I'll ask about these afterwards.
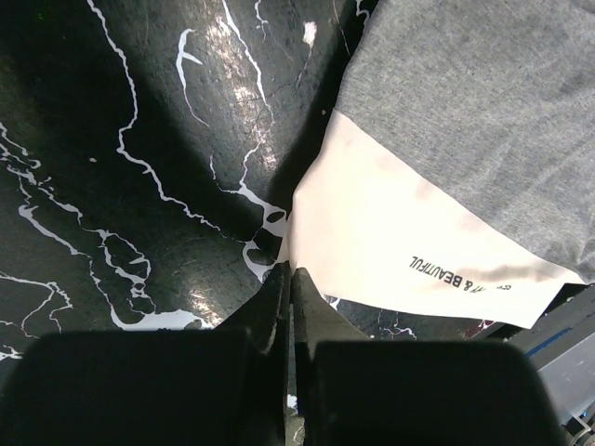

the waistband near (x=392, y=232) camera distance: 176 millimeters
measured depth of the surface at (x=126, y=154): 108 millimeters
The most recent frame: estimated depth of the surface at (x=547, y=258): 260 millimeters
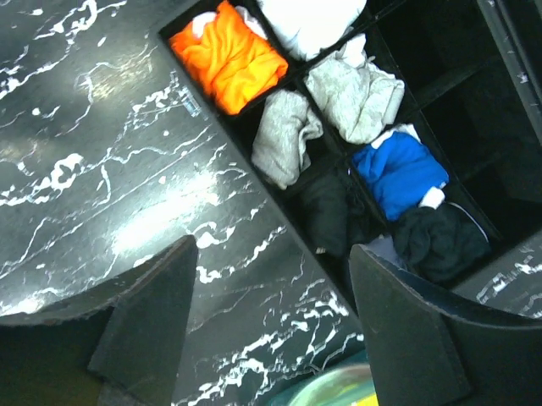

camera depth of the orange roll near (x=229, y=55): 274 millimeters
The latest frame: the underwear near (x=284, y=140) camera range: 308 millimeters
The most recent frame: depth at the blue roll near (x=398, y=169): 316 millimeters
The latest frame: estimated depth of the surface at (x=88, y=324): 65 millimeters
